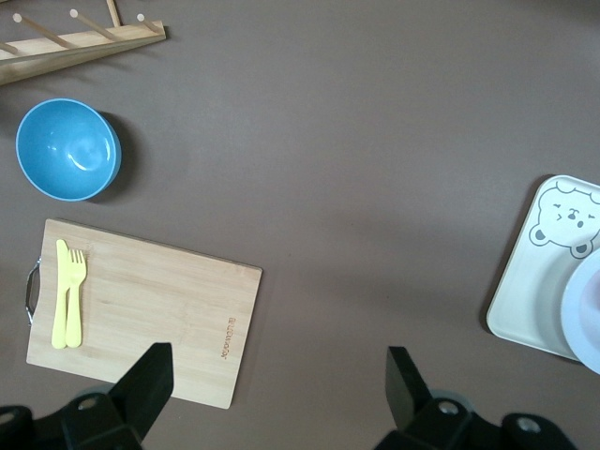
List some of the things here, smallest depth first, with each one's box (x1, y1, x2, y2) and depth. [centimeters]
- wooden rack: [0, 0, 166, 85], 46.6 cm
- blue bowl: [16, 98, 121, 202], 51.1 cm
- yellow fork: [66, 249, 86, 348], 53.7 cm
- white bear tray: [488, 175, 600, 360], 54.6 cm
- wooden cutting board: [27, 219, 262, 409], 54.7 cm
- yellow knife: [52, 239, 70, 349], 55.0 cm

